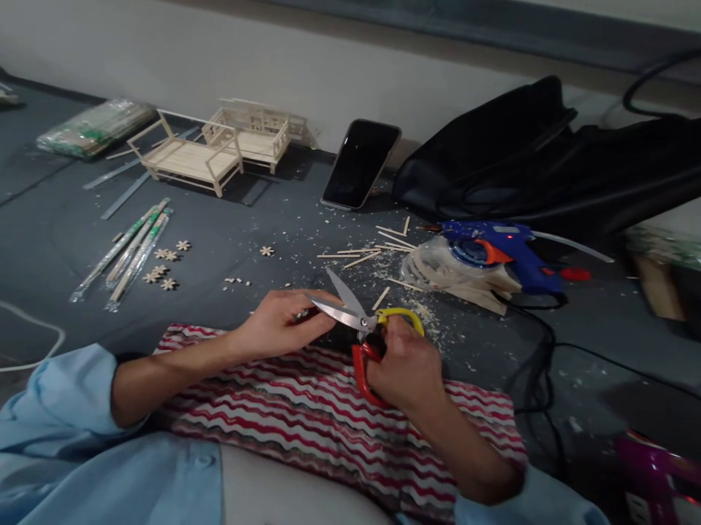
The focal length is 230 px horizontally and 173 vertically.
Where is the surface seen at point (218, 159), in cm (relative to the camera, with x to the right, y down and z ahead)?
(-22.5, -23.6, 35.4)

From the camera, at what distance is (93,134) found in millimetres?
331

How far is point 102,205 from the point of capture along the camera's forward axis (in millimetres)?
306

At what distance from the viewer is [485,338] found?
14.84 inches

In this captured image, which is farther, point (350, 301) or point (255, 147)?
point (255, 147)

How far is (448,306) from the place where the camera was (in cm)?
38.5

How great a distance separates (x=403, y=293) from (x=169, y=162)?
1.560 feet

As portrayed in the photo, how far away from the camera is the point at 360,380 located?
0.790ft

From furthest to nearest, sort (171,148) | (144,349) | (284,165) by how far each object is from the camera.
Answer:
(284,165), (171,148), (144,349)

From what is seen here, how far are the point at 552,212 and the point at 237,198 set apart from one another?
47.8 cm

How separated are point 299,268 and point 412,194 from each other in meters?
0.268

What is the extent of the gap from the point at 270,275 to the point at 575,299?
0.496 m

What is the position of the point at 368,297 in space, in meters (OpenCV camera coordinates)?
(0.023, 0.068, 0.352)

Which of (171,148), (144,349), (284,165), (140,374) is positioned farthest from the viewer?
(284,165)

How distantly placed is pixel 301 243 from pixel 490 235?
0.240 meters

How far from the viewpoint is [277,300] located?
0.684 ft

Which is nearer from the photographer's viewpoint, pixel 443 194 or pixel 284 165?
pixel 443 194

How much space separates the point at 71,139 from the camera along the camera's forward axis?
0.310 meters

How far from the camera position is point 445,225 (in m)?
0.272

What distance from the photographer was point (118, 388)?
171 millimetres

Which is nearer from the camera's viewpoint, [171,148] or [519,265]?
[519,265]

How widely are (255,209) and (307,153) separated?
221 mm

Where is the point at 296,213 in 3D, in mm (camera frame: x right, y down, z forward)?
(-97, -114, 396)
